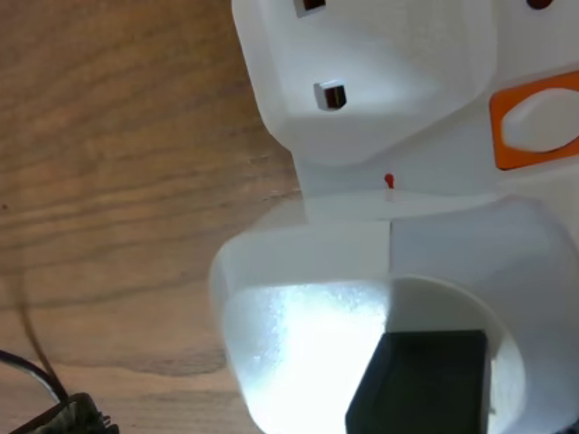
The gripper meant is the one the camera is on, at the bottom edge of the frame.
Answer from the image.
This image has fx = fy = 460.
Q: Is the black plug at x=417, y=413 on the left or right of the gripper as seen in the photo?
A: right
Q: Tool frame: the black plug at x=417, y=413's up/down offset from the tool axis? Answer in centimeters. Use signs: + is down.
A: -3.0
